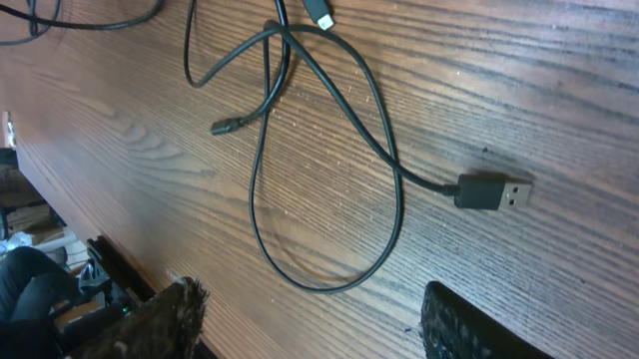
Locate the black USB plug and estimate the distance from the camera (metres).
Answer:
[494,192], 0.142 metres

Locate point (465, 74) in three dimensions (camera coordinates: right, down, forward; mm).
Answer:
(70, -49, 151)

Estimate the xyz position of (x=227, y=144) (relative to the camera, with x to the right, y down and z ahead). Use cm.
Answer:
(-7.3, -2.8, 26.4)

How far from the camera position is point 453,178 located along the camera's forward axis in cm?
16.3

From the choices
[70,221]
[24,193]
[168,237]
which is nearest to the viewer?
[168,237]

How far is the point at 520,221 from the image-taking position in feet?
0.490

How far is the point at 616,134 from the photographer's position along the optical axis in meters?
0.124

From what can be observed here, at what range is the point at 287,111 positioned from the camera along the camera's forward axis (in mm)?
219

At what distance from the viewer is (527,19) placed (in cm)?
13.3

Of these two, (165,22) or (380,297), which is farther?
(165,22)

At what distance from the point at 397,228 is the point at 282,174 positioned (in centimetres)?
9.2

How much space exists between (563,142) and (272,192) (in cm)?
17.7

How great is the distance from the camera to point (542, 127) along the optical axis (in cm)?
13.7

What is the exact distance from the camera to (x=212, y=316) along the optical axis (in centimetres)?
33.3

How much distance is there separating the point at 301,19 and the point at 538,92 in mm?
136

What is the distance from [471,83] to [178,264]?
33.3cm

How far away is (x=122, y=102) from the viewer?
1.167ft
